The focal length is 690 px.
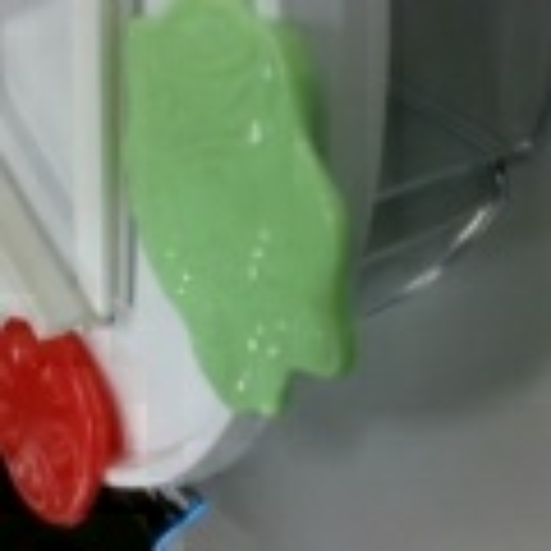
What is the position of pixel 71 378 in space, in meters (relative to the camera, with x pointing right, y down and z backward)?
(-0.063, 0.023, -0.194)

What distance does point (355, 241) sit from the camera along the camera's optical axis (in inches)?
4.54

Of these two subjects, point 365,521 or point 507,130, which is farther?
point 365,521

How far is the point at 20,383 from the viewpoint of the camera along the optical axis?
217mm

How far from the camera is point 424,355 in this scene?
23.2 centimetres

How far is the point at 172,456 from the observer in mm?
168

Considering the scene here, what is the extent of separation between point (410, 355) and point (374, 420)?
3.4 centimetres

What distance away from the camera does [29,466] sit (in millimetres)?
220

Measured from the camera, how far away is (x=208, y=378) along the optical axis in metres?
0.133

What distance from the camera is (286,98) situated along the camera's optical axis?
3.51 inches

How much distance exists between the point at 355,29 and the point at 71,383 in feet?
0.444

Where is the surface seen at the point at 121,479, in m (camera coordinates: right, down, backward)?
(-0.048, 0.050, -0.191)

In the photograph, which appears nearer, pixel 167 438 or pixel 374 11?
pixel 374 11

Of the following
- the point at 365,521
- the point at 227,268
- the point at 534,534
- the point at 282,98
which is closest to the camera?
the point at 282,98

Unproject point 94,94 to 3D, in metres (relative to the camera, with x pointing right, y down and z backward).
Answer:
(-0.039, -0.038, -0.133)

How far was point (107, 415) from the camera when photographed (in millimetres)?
193

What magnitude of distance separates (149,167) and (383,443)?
158 millimetres

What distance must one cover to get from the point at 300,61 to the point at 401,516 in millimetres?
205

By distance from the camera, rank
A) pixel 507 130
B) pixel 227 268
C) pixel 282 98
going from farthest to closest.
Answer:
pixel 507 130 → pixel 227 268 → pixel 282 98

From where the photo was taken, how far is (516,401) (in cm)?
21.1

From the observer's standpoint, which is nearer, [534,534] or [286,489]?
[534,534]

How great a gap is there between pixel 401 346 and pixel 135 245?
0.367 ft

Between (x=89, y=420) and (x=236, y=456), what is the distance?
0.048 m
